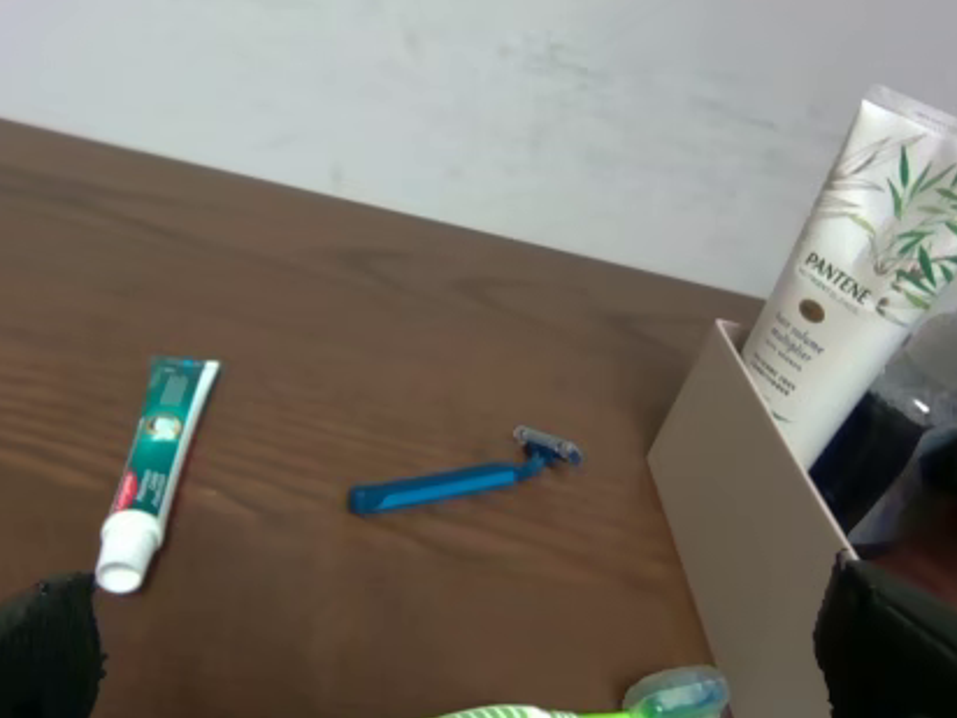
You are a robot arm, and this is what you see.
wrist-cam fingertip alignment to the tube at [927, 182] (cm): 17.9 right, then 0.3 up
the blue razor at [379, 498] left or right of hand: left
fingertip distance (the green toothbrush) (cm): 21.4
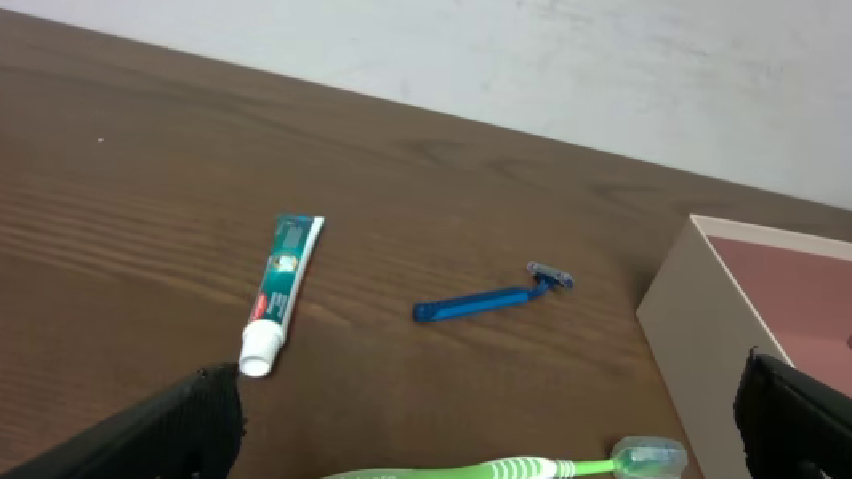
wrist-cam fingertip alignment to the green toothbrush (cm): 8.5 right, then 16.6 down
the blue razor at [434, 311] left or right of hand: left
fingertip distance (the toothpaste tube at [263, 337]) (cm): 20.8
